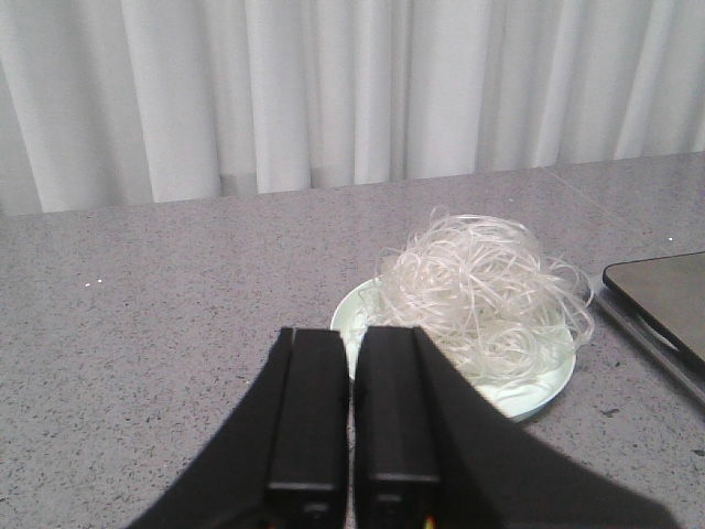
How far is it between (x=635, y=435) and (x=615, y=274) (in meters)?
0.143

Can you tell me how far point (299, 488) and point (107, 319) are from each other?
0.453 metres

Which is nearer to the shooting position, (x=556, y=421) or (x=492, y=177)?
(x=556, y=421)

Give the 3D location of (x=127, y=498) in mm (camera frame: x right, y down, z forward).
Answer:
(-132, 151, 318)

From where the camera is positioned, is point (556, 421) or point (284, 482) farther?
point (556, 421)

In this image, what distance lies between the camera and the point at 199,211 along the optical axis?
2.175ft

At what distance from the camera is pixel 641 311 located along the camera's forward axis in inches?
16.11

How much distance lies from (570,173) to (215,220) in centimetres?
48.3

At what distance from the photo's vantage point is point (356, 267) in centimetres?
54.2

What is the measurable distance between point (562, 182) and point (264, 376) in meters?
0.704

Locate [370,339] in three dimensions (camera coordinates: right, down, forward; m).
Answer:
(0.004, 0.021, 0.112)

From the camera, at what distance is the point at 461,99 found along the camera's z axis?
708 mm

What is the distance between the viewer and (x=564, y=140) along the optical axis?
0.797 m

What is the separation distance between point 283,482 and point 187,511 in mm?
13

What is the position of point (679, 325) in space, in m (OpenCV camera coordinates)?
(0.234, 0.061, 0.391)

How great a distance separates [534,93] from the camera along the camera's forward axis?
0.745m

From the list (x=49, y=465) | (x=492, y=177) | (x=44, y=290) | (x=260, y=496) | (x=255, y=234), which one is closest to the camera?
(x=260, y=496)

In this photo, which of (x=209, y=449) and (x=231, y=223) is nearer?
(x=209, y=449)

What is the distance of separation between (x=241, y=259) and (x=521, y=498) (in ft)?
1.686

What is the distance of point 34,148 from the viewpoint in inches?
25.04

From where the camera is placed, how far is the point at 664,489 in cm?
31.7

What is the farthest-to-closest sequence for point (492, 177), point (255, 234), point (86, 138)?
point (492, 177) > point (86, 138) > point (255, 234)

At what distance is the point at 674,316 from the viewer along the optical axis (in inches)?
15.75
